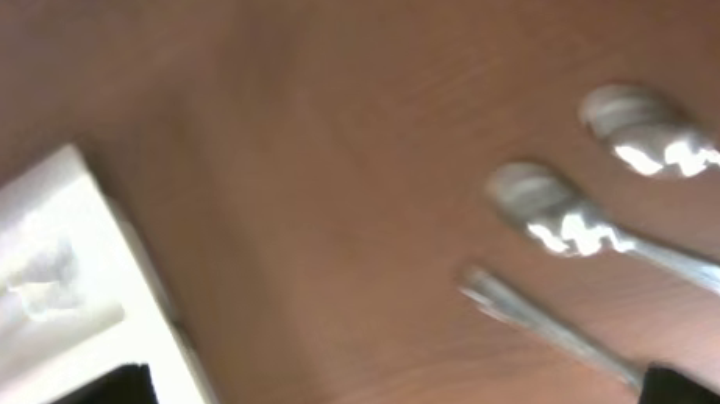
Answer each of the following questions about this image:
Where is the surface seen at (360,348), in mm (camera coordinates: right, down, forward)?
(1, 97, 336)

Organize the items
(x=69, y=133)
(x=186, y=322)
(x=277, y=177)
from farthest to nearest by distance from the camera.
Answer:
(x=69, y=133), (x=186, y=322), (x=277, y=177)

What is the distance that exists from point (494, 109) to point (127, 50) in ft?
0.88

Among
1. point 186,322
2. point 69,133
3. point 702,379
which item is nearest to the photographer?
point 702,379

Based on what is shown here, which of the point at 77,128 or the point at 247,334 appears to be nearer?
the point at 247,334

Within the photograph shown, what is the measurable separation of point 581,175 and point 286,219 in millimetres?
191

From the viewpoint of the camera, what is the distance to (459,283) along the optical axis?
1.029ft

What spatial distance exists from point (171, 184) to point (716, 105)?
0.35 meters

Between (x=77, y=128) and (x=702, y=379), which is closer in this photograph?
(x=702, y=379)

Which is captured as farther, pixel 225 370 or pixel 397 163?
pixel 225 370

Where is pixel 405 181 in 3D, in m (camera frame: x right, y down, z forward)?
(0.029, -0.013, 0.321)

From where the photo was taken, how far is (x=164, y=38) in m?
0.37

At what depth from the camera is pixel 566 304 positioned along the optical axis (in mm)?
295

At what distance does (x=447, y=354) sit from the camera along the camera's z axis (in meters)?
0.32

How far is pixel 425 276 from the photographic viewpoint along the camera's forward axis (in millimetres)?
320

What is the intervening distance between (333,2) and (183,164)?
155 millimetres

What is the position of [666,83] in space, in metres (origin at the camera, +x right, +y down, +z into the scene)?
(0.173, -0.067, 0.273)

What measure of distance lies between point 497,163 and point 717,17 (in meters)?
0.14

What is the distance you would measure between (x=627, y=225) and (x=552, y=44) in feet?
0.38

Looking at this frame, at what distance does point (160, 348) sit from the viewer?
380 millimetres

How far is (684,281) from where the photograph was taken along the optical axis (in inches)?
10.81

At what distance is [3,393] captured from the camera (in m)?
0.42

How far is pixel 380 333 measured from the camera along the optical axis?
331 mm
